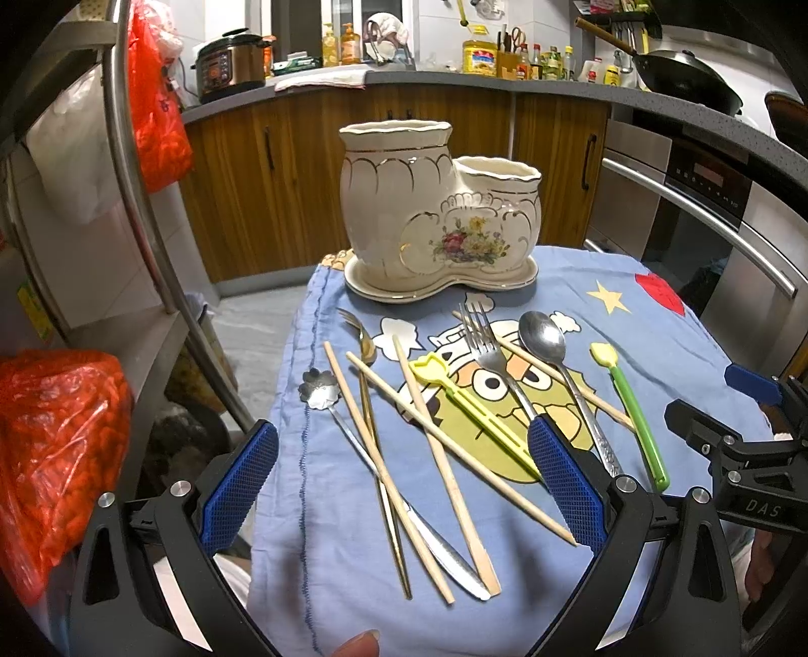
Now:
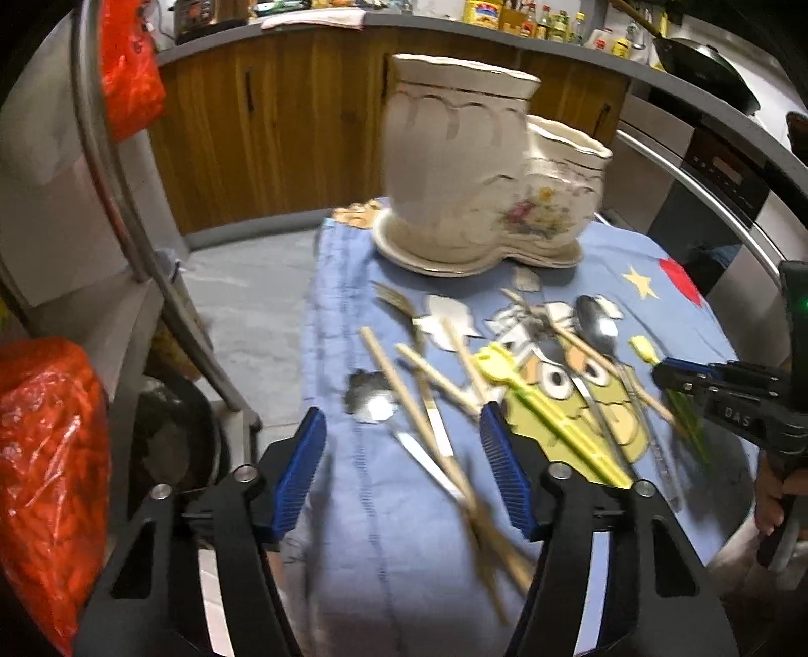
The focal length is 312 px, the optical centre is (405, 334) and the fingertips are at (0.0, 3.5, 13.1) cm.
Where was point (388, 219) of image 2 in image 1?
[354, 260]
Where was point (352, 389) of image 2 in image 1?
[307, 383]
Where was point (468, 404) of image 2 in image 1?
[399, 400]
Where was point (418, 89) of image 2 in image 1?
[355, 154]
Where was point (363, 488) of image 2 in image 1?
[302, 455]
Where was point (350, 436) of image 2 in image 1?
[301, 417]
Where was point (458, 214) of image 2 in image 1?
[396, 249]
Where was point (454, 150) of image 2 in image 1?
[382, 199]
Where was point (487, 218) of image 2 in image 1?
[422, 250]
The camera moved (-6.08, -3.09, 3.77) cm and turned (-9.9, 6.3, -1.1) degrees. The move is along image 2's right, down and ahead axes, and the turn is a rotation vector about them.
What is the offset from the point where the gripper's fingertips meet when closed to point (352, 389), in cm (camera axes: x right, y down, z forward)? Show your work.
In image 1: (307, 383)
Lens distortion: small
Without the rotation = (307, 383) rotated by (9.9, -6.3, 1.1) degrees = (269, 327)
Shift in x = 269 - 352 = -83 px
Pixels from centre = 269 - 405 = -136 px
Depth = (focal length * move right - pixels from centre * move ahead) / shift = (312 * (-6.08) - (-136) * 3.77) / (-83) = (-1896.96 - (-512.72)) / (-83) = -1384.24 / (-83) = 16.7 cm
Right of the camera = (x - centre x) * depth / focal length = (352 - 405) * 16.7 / 312 = -2.8 cm
Down from the camera = (y - centre y) * depth / focal length = (389 - 334) * 16.7 / 312 = 2.9 cm
From the fingertips = (right, down, depth) - fingertips = (-2.8, 2.9, 16.7) - (0.0, 3.5, 13.1) = (-2.8, -0.6, 3.6) cm
Would the fingertips close on that exact spot? no
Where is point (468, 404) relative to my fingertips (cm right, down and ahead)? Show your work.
In image 1: (399, 400)
Lens distortion: small
Without the rotation = (399, 400) rotated by (9.9, -6.3, 1.1) degrees = (364, 345)
Shift in x = 364 - 468 = -104 px
Pixels from centre = 364 - 405 = -41 px
Depth = (focal length * move right - pixels from centre * move ahead) / shift = (312 * (-6.08) - (-41) * 3.77) / (-104) = (-1896.96 - (-154.57)) / (-104) = -1742.39 / (-104) = 16.8 cm
Right of the camera = (x - centre x) * depth / focal length = (468 - 405) * 16.8 / 312 = 3.4 cm
Down from the camera = (y - centre y) * depth / focal length = (404 - 334) * 16.8 / 312 = 3.8 cm
From the fingertips = (right, down, depth) - fingertips = (3.4, 3.8, 16.8) - (0.0, 3.5, 13.1) = (3.4, 0.3, 3.7) cm
Would the fingertips close on that exact spot? no
